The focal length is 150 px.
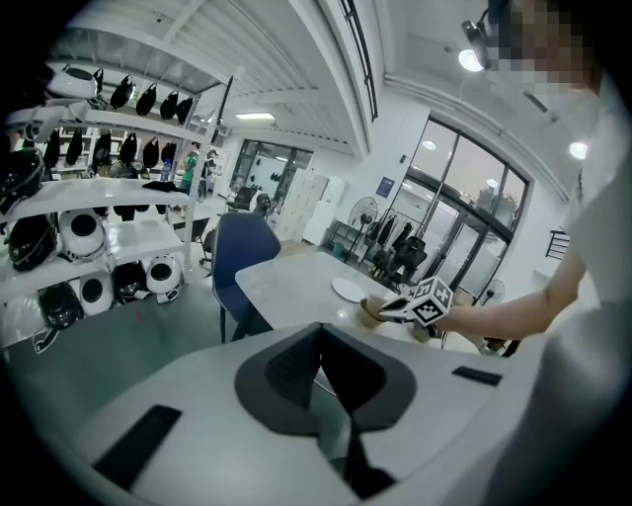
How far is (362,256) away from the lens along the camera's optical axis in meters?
3.66

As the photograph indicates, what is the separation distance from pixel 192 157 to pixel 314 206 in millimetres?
2885

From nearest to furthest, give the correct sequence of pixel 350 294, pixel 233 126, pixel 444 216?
pixel 350 294
pixel 444 216
pixel 233 126

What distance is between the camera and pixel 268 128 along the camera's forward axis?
382.9 cm

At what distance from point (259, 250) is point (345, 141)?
3770mm

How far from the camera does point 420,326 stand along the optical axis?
304 mm

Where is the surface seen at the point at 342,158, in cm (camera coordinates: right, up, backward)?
(60.2, 239.2, -342.7)

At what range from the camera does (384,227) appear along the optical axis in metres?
3.29

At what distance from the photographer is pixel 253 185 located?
189.24 inches

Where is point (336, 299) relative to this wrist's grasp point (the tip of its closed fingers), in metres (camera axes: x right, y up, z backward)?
(0.058, -0.124, -0.428)

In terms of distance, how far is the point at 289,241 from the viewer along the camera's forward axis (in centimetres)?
345.3

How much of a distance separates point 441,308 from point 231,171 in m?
6.60

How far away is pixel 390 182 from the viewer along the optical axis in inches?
124.35

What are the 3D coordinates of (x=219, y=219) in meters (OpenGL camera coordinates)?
(-0.466, 0.153, -0.622)

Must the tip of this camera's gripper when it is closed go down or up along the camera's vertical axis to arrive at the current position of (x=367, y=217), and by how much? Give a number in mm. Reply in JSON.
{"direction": "up", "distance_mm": 690}

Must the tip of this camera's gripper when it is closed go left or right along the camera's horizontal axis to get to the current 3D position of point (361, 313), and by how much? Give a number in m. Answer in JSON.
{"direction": "right", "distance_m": 0.135}

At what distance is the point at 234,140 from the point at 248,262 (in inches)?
254.98

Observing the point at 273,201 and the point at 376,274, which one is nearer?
the point at 376,274

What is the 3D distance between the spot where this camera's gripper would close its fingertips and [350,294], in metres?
0.52

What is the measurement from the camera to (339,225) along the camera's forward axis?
3.65 metres

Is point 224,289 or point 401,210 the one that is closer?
point 224,289

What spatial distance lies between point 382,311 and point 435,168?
14.023 ft

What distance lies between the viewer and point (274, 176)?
4.48 m

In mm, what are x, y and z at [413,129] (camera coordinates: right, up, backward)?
(2347, 3036, -2709)

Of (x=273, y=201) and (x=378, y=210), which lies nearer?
(x=378, y=210)

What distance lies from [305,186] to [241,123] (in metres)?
3.46

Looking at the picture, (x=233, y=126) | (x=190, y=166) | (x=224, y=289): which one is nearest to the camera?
(x=224, y=289)
